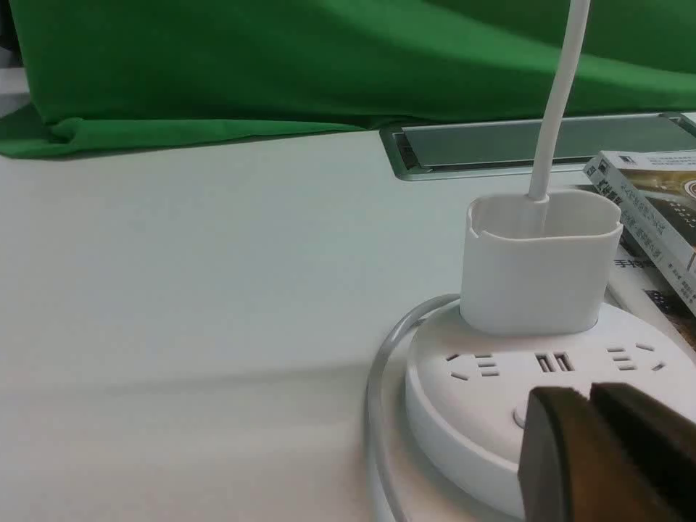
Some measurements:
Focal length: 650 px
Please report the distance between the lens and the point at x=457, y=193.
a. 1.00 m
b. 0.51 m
b
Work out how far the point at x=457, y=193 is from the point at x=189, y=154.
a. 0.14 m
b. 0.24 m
b
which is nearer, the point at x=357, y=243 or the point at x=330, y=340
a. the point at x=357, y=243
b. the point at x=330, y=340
b
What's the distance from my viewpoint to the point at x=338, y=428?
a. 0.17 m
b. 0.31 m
b
